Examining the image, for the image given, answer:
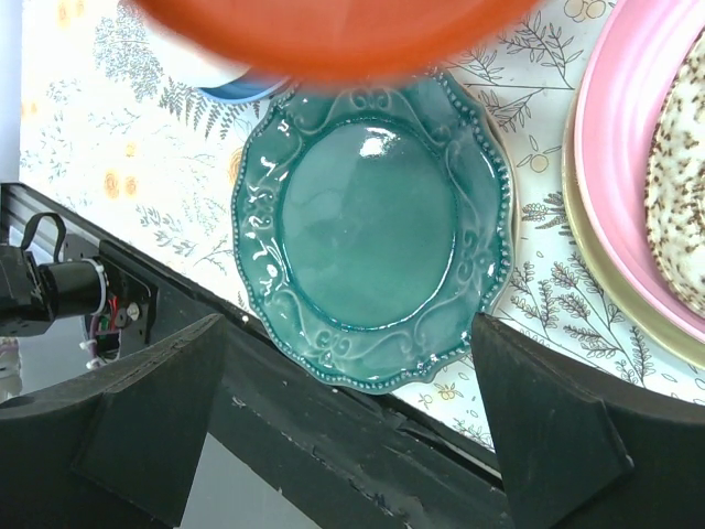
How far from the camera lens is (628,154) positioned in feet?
0.633

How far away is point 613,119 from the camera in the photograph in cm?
19.0

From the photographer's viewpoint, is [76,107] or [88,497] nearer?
[88,497]

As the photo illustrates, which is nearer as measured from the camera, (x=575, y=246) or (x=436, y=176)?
(x=575, y=246)

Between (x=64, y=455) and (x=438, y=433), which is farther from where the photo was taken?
(x=438, y=433)

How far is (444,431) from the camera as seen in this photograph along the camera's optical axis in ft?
0.919

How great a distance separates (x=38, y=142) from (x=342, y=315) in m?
0.547

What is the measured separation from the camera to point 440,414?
0.908ft

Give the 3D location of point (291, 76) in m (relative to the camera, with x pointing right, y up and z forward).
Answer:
(-0.018, 0.058, 0.129)

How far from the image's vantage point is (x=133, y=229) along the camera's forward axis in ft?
1.514

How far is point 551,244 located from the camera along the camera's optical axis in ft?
0.754

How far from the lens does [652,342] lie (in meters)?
0.208

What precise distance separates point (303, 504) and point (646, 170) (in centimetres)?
33.6

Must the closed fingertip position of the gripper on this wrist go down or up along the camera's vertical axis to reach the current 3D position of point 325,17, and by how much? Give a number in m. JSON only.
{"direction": "up", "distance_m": 0.098}

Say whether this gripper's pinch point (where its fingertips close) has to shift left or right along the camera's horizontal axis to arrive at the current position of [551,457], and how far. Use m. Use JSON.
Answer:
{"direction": "right", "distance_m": 0.043}

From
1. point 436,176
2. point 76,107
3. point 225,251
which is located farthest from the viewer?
point 76,107

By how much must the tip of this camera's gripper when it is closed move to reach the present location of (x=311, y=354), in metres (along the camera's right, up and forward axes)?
(-0.027, -0.038, 0.143)

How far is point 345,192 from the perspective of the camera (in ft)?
0.918

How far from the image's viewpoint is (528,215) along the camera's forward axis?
9.25 inches

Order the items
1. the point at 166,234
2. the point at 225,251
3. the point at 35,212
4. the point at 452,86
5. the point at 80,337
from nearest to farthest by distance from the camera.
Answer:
the point at 452,86 → the point at 225,251 → the point at 166,234 → the point at 80,337 → the point at 35,212

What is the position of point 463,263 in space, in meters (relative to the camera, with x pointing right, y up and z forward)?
(0.059, 0.003, 0.234)

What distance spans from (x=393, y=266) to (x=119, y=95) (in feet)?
1.240

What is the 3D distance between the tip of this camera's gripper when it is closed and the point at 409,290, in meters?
0.116

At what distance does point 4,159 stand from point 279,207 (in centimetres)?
56.8

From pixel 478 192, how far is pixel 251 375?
255 millimetres

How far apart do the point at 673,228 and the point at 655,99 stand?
0.187 ft

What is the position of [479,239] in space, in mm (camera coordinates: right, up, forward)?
(65, 15, 221)
